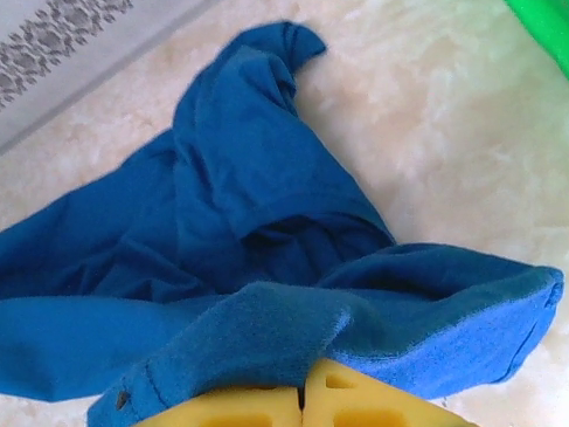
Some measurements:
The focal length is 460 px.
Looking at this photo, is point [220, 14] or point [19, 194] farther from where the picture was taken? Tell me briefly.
My answer is point [19, 194].
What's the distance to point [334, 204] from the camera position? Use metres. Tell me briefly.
Point [334, 204] sits about 0.354 m away.
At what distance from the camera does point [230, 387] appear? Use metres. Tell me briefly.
0.078 m.
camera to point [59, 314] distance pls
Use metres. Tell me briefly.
0.314 m from the camera.
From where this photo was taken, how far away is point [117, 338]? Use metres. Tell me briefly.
Around 0.291 m.
